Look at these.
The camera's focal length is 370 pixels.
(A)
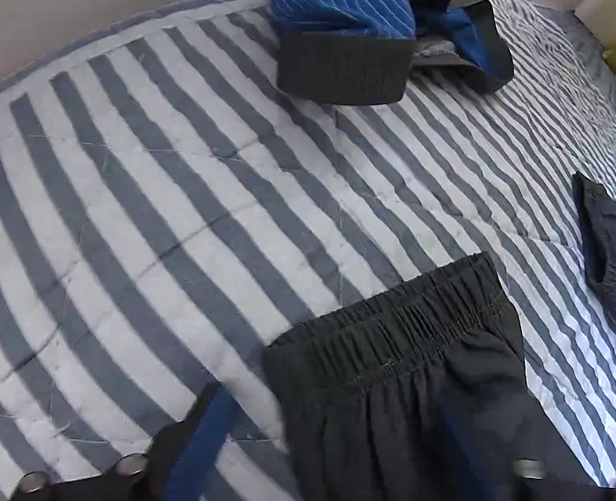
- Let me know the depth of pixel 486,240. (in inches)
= 7.5
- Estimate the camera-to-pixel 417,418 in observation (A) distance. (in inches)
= 5.0
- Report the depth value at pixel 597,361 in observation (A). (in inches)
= 7.6
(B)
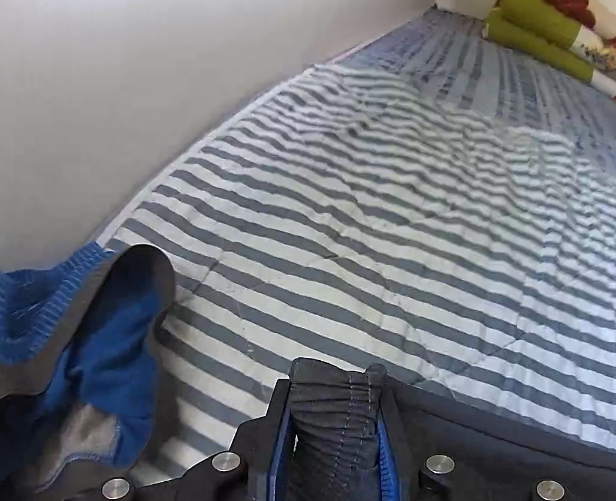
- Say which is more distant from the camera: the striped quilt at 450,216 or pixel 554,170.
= pixel 554,170
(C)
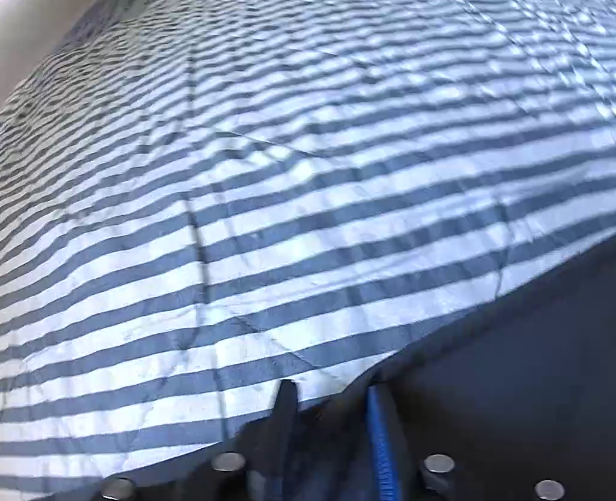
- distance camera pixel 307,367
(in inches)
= 5.7
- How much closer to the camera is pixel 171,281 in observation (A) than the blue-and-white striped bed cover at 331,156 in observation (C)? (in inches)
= 2.9
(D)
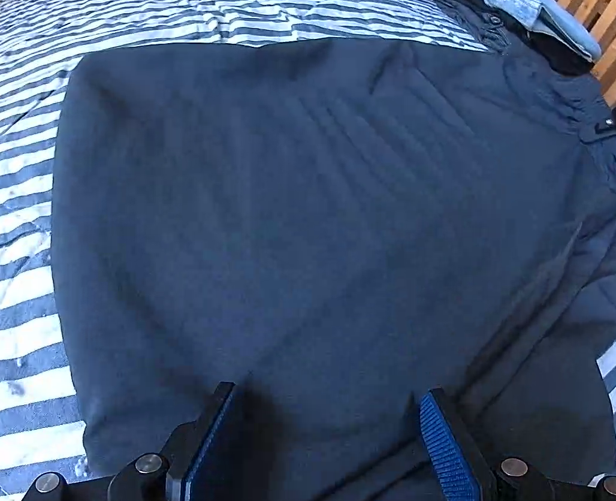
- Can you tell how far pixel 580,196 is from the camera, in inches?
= 8.3
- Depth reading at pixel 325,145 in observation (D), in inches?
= 7.0
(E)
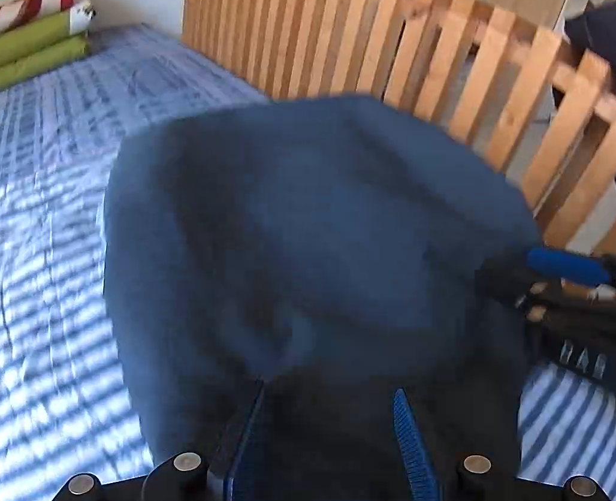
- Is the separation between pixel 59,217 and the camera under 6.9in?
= No
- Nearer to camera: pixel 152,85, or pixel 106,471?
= pixel 106,471
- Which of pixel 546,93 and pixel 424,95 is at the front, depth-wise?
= pixel 546,93
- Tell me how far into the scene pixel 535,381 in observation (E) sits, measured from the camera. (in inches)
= 10.9
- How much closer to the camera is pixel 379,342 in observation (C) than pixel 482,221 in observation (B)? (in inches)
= 6.6
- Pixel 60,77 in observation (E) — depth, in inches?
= 26.7
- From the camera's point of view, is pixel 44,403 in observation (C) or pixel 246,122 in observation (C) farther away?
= pixel 246,122 in observation (C)
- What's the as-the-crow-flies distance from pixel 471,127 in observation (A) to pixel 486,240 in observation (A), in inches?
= 3.6
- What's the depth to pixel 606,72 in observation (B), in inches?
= 29.8
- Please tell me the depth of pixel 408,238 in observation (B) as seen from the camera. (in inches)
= 11.5
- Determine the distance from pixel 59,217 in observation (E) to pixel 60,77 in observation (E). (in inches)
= 24.1
